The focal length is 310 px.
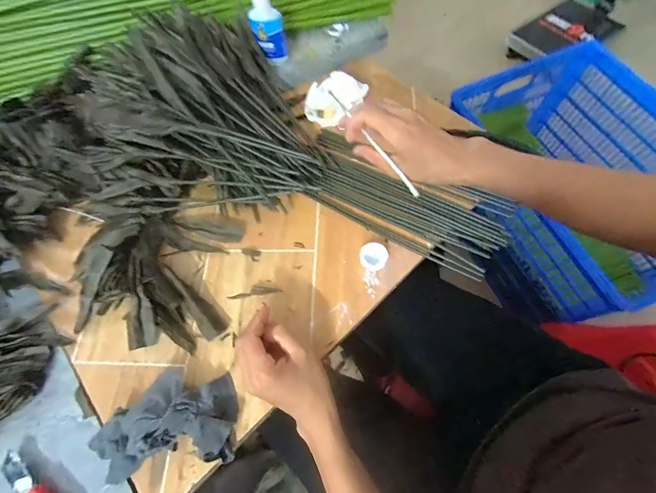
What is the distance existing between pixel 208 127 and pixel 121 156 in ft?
0.378

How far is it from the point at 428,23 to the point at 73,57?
6.716 feet

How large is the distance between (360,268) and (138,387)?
284 mm

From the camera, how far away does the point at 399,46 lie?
6.656ft

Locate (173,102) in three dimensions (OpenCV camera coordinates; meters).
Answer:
(-0.194, -0.180, 0.389)

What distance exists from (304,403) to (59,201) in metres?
0.426

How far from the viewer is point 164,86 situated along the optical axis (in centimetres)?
38.4

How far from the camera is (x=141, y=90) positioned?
15.17 inches

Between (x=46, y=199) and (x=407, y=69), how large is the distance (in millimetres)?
2188

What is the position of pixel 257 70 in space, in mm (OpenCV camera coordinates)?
(-103, -256, 454)

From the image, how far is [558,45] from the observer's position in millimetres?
1357

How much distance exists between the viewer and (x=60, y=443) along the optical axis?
1.085 feet

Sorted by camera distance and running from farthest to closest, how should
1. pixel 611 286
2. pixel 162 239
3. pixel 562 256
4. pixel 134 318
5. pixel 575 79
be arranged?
pixel 575 79
pixel 562 256
pixel 611 286
pixel 162 239
pixel 134 318

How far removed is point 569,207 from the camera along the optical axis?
34.0cm

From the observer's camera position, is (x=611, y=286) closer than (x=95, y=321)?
No

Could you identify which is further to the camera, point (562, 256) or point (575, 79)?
point (575, 79)

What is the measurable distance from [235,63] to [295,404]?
1.474 ft

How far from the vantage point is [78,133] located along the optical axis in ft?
1.348

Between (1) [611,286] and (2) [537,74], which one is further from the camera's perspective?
(2) [537,74]

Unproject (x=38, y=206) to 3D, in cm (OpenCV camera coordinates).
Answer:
(-39.1, -5.4, 42.0)

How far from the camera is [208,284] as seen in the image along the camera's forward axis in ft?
1.279

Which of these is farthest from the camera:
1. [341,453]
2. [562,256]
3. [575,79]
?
[575,79]

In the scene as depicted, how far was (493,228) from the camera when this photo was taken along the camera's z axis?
1.244 ft
